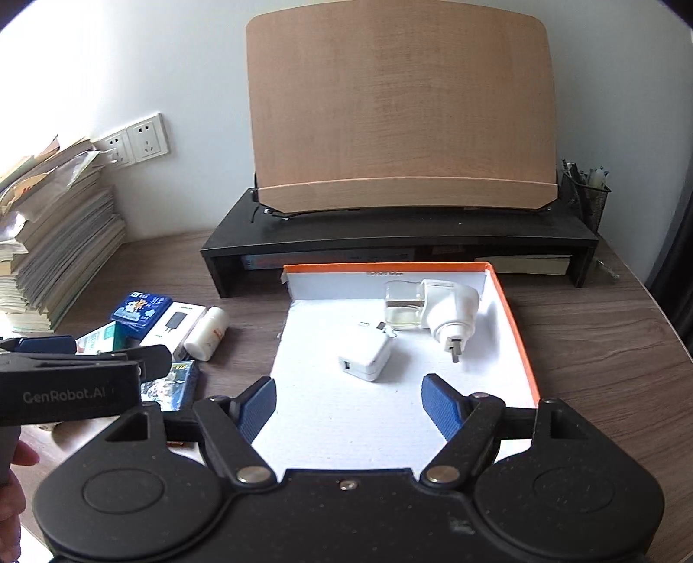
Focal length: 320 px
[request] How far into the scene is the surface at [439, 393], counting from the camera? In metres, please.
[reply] 0.110 metres.
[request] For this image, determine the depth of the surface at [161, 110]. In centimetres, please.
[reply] 42.2 centimetres.
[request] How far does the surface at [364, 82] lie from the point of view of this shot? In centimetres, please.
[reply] 30.9 centimetres.
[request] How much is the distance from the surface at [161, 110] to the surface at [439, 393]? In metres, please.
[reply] 0.605 metres.
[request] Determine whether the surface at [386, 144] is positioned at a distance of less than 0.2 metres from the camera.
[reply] No.
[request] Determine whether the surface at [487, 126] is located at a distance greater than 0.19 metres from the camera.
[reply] Yes.
